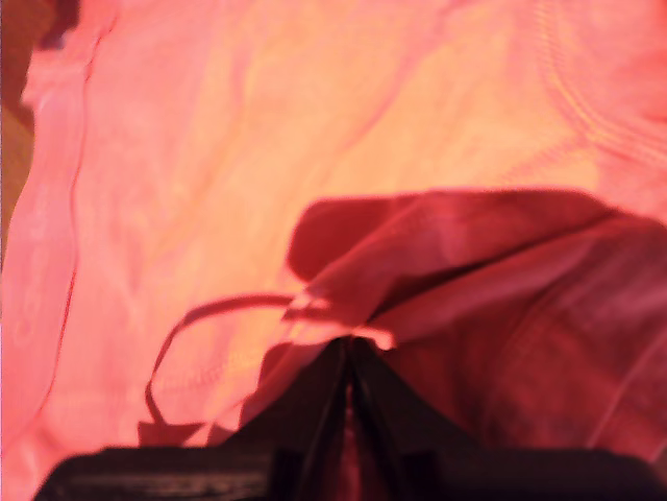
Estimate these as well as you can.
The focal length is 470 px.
Do you think the surface at [473, 87] or the surface at [128, 41] is closer to the camera?
=> surface at [473, 87]
Next: the surface at [414, 279] or the surface at [75, 192], which is closer to the camera?
=> surface at [414, 279]
Ranking the surface at [167, 162] and the surface at [343, 33] by distance from the camera, which comes out farther?
=> surface at [167, 162]
depth of the surface at [557, 55]
In m, please. Digits only.
=> 0.125
How far are the surface at [343, 33] and the surface at [557, 55] from each other in m? Digits only.
=> 0.062
What's the length of the vector from the surface at [75, 192] to the surface at [128, 41] in m? Digits only.
=> 0.061
